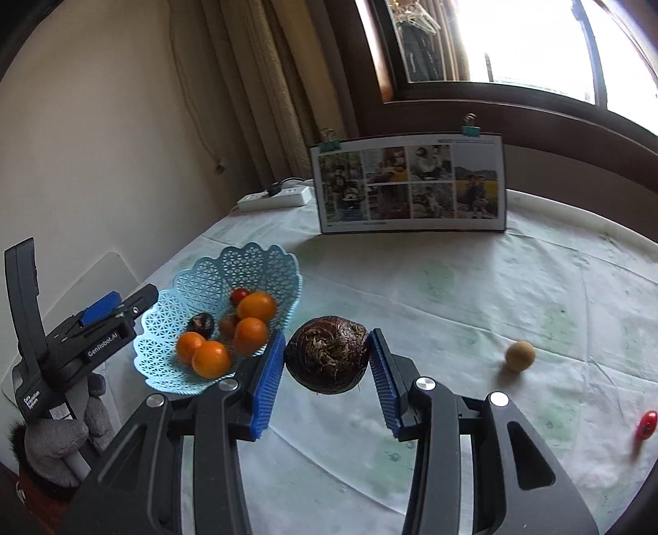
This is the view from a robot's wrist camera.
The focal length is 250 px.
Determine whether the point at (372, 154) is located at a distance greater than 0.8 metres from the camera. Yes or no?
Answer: No
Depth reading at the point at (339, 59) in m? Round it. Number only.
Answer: 0.60
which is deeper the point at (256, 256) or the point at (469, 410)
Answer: point at (256, 256)
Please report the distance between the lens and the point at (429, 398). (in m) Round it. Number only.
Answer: 0.07
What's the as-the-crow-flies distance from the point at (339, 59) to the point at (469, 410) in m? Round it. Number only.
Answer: 0.90
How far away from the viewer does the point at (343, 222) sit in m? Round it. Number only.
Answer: 0.39
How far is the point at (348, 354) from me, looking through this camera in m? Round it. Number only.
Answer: 0.10
